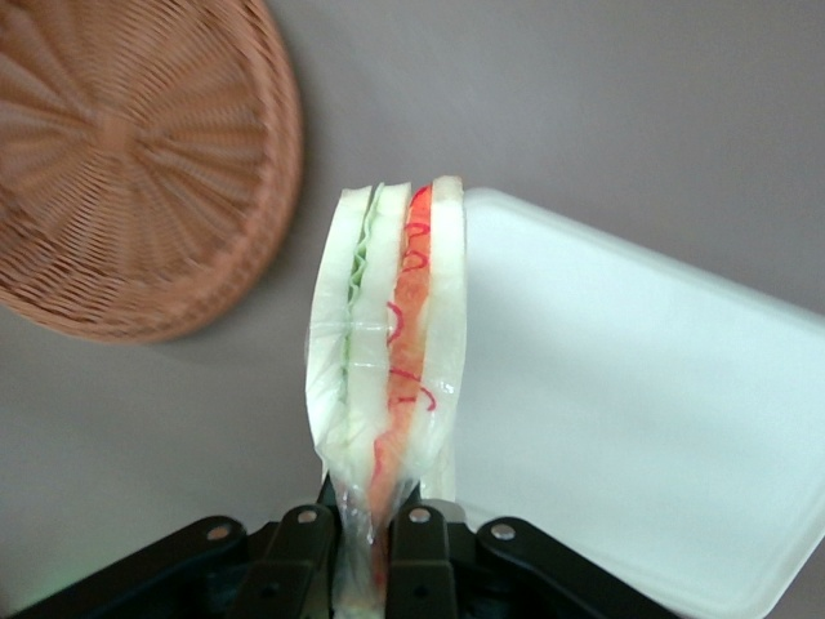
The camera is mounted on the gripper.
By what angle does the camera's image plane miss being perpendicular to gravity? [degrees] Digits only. 14
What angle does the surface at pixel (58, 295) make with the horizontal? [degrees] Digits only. 57
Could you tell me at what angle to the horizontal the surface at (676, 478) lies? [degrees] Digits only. 0
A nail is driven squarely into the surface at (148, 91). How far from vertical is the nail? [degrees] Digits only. 2
